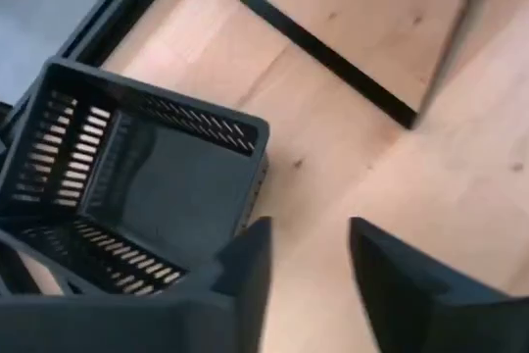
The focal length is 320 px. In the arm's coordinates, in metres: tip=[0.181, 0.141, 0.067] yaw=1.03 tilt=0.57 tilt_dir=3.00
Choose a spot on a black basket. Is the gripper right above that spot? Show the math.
Black basket: at (122, 181)
Spot straight below the gripper: (332, 235)
Offset right in the image: about -0.151 m
Offset up in the image: about 0.039 m
Image right, in the arm's axes = (cos(yaw), sin(yaw)) = (cos(1.03), sin(1.03)) = (0.515, 0.857)
Image up, in the arm's axes = (-sin(yaw), cos(yaw)) = (-0.857, 0.515)
Move = offset right * image right + offset up * image up = -0.151 * (0.515, 0.857) + 0.039 * (-0.857, 0.515) = (-0.111, -0.109) m
Goal = tip + move = (0.181, 0.141) + (-0.111, -0.109) = (0.070, 0.032) m
Distance to move = sqrt((-0.111)^2 + (-0.109)^2) = 0.156 m
Lined up (within 0.02 m)? 0.156 >= 0.02, so no
